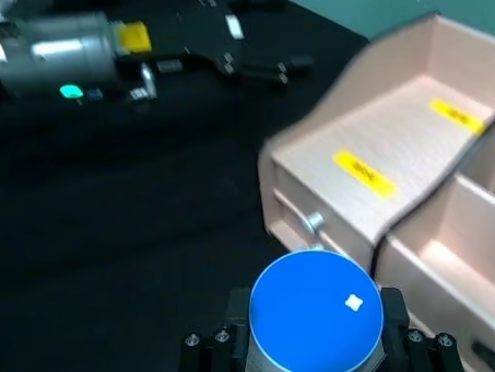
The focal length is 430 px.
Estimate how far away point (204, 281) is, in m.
0.328
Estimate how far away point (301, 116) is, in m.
0.488
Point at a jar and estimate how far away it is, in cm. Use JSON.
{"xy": [317, 316], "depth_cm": 15.2}
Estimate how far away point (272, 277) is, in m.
0.160
